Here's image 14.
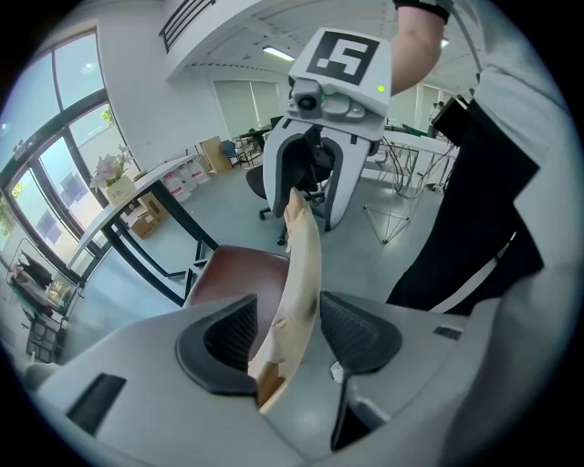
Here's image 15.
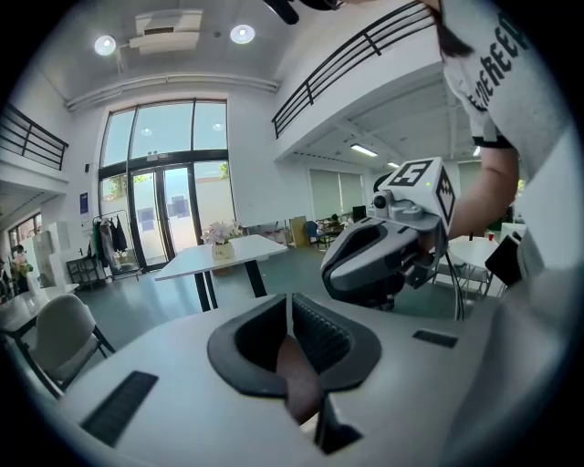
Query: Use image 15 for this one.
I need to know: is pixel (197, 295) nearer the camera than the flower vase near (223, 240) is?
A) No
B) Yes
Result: A
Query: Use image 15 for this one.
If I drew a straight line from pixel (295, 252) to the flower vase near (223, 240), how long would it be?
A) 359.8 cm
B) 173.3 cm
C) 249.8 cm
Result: C
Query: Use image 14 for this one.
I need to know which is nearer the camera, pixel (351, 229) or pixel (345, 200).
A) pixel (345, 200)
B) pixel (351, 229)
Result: A
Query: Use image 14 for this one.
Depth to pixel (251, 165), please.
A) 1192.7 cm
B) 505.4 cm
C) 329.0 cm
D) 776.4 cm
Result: C
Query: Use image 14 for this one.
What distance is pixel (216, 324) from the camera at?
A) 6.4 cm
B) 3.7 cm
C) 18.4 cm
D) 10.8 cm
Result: A
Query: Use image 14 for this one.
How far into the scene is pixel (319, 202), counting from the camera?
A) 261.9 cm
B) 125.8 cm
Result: B
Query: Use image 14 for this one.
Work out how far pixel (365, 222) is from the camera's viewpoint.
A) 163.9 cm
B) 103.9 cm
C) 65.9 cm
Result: B
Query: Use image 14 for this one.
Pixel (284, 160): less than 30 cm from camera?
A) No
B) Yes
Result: B
